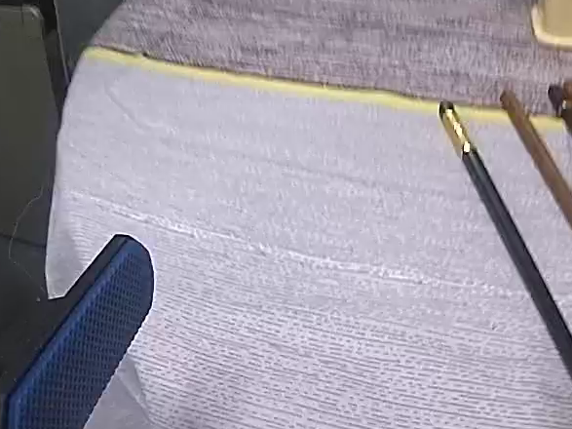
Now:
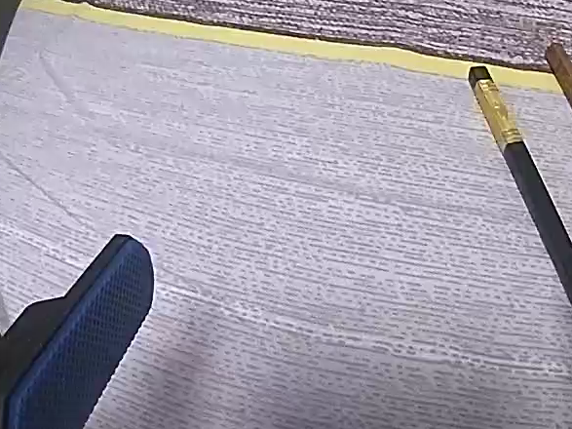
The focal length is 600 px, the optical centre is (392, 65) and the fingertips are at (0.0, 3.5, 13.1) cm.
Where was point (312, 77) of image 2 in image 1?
[320, 110]
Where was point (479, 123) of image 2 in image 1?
[444, 140]
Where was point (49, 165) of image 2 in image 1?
[116, 159]
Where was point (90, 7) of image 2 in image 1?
[144, 59]
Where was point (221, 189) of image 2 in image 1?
[251, 175]
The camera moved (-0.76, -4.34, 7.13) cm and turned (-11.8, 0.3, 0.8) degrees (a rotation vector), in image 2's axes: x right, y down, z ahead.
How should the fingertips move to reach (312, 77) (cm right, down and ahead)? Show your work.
Same point in image 1: (320, 110)
Lens distortion: small
Without the rotation = (320, 110) rotated by (11.8, -0.3, -0.8) degrees = (316, -13)
Shift in y = -13 - 77 = -90 px
Pixels from centre = -13 - 65 = -78 px
Depth = (focal length · move down - pixels from centre · move ahead) / shift = (600 · (-4.34) - (-78) · 7.13) / (-90) = (-2604 - (-556.14)) / (-90) = -2047.86 / (-90) = 22.8 cm
Right of the camera = (x - centre x) · depth / focal length = (312 - 392) · 22.8 / 600 = -3.0 cm
Down from the camera = (y - centre y) · depth / focal length = (77 - 65) · 22.8 / 600 = 0.5 cm
From the fingertips = (right, down, depth) - fingertips = (-3.0, 0.5, 22.8) - (0.0, 3.5, 13.1) = (-3.0, -3.0, 9.7) cm
If I closed now, would that point be between the fingertips? no
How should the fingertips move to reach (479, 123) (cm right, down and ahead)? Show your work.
Same point in image 1: (444, 140)
Lens distortion: small
Without the rotation = (444, 140) rotated by (11.8, -0.3, -0.8) degrees = (441, 15)
Shift in y = 15 - 123 = -108 px
Pixels from centre = 15 - 65 = -50 px
Depth = (focal length · move down - pixels from centre · move ahead) / shift = (600 · (-4.34) - (-50) · 7.13) / (-108) = (-2604 - (-356.5)) / (-108) = -2247.5 / (-108) = 20.8 cm
Right of the camera = (x - centre x) · depth / focal length = (479 - 392) · 20.8 / 600 = 3.0 cm
Down from the camera = (y - centre y) · depth / focal length = (123 - 65) · 20.8 / 600 = 2.0 cm
From the fingertips = (right, down, depth) - fingertips = (3.0, 2.0, 20.8) - (0.0, 3.5, 13.1) = (3.0, -1.5, 7.7) cm
If I closed now, would that point be between the fingertips? no
